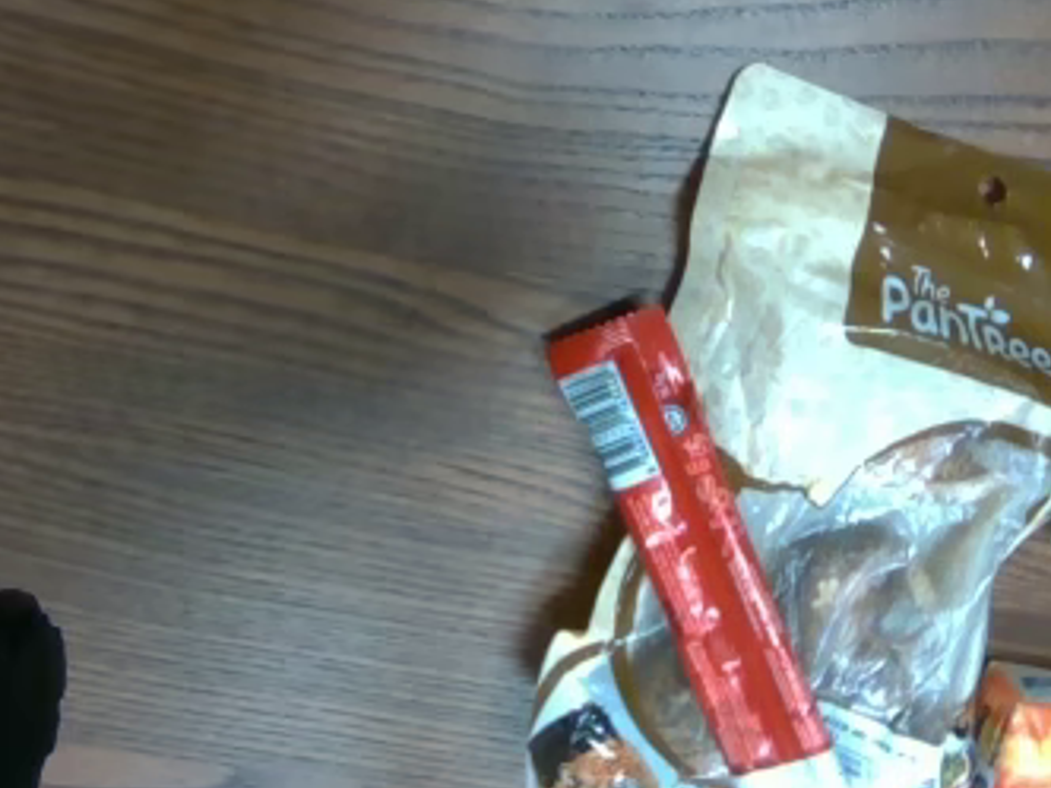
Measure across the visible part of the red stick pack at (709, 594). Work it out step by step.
Actual span ≈ 2.7 cm
Edges: (667, 612), (761, 573)
Span in pixels = √((761 − 667)² + (612 − 573)²) = 102 px
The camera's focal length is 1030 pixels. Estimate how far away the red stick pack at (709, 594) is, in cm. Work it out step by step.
Depth = focal length × actual span / span in pixels = 1030 × 2.7 / 102 = 27.3 cm
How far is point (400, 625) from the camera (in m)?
0.295
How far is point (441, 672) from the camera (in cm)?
30.0
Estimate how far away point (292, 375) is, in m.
0.274
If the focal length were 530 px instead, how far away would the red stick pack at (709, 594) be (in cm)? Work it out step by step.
Depth = focal length × actual span / span in pixels = 530 × 2.7 / 102 = 14.0 cm
